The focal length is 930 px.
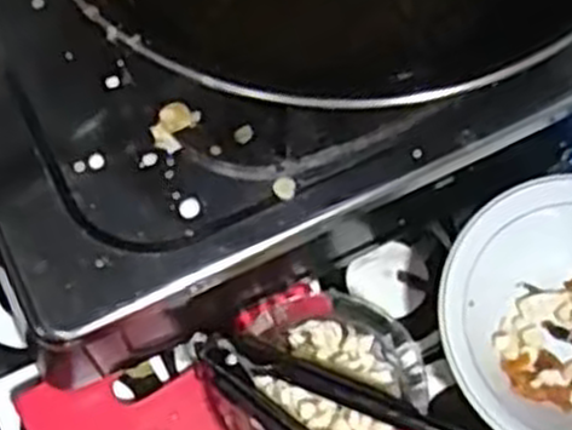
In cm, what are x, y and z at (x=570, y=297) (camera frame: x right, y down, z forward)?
(17.2, 5.0, 55.8)

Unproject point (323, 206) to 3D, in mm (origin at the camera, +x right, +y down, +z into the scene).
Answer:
(19, -4, 476)

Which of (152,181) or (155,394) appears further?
(155,394)

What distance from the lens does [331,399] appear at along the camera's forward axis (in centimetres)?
48.8

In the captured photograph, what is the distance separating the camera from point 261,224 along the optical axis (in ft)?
1.541

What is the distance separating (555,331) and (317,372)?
0.159 meters

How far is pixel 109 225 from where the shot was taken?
0.471 m

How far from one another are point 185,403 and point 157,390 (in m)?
0.022

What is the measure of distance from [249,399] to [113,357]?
0.094 meters

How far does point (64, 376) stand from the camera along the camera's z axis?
0.521 m

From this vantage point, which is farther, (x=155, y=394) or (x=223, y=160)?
(x=155, y=394)

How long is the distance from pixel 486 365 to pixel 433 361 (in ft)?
0.131

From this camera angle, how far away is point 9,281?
1.919 ft

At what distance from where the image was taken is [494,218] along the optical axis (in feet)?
1.771

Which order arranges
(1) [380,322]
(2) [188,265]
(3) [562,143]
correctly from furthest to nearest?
(3) [562,143] → (1) [380,322] → (2) [188,265]

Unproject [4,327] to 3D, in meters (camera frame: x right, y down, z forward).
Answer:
(-0.172, 0.069, 0.570)

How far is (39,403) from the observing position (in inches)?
21.47

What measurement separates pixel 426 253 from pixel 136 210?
20.4 cm

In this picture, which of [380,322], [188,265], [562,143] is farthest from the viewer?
[562,143]

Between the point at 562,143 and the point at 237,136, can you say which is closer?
the point at 237,136

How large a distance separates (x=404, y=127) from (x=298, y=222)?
79mm

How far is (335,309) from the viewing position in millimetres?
525

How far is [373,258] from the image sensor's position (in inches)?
23.11
